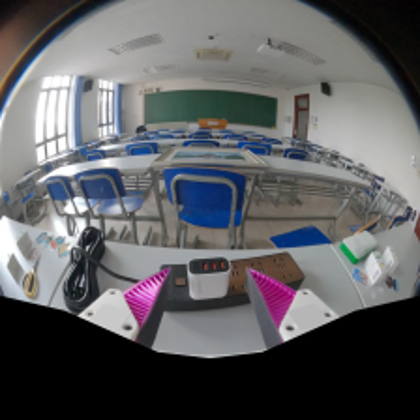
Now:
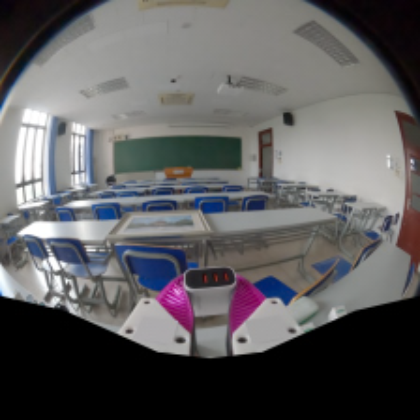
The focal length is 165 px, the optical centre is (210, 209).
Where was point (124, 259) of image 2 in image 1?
[173, 186]
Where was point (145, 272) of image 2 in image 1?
[194, 201]
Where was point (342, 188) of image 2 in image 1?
[372, 167]
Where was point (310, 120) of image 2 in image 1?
[346, 95]
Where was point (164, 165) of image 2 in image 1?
[197, 117]
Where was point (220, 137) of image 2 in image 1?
[256, 95]
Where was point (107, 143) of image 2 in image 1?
[137, 96]
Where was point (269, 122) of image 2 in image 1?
[306, 88]
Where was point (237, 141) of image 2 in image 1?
[272, 101]
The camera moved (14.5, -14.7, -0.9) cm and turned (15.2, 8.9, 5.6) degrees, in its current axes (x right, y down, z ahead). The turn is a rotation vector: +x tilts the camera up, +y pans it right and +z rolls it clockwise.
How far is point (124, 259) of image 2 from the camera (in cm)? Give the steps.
In image 1: (173, 186)
Lens distortion: too large to triangulate
Estimated depth ≈ 71.6 cm
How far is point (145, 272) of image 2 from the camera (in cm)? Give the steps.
In image 1: (194, 201)
Lens distortion: too large to triangulate
Estimated depth ≈ 76.5 cm
